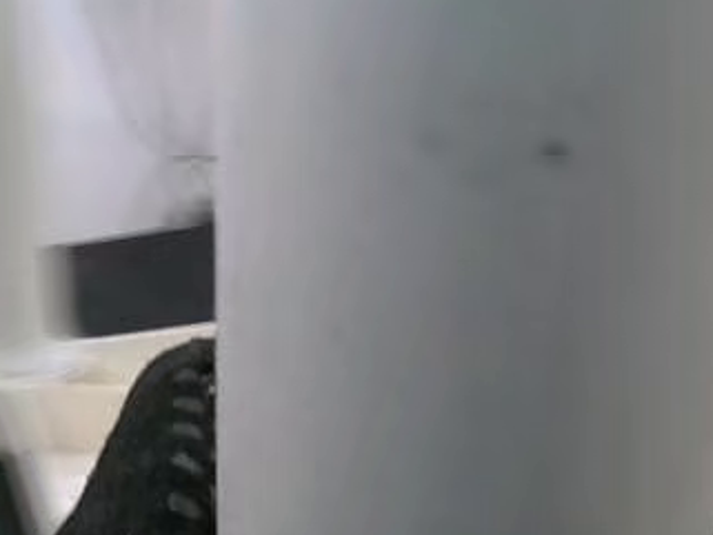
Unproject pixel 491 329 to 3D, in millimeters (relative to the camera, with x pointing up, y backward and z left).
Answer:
(-4, -53, -8)

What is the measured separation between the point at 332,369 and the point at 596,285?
0.66 inches

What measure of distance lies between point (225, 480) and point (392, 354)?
15 millimetres

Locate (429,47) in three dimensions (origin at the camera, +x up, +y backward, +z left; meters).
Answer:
(0.012, -0.053, -0.004)

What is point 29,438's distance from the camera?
0.347 meters

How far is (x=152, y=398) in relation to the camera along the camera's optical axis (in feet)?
0.233

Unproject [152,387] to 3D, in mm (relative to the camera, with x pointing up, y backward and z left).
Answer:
(-10, -73, 17)

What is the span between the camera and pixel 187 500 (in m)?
0.062

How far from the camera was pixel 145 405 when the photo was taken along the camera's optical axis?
0.071 m

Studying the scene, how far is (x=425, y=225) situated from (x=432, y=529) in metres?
0.018

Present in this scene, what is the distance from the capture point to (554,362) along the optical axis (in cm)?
5.4

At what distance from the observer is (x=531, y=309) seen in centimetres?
5.4

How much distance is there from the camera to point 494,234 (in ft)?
0.176

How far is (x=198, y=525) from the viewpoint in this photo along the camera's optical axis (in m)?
0.061

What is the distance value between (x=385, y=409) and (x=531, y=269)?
12 mm

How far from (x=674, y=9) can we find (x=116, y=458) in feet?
0.157

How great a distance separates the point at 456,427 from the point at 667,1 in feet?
0.088

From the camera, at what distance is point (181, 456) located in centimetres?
6.5
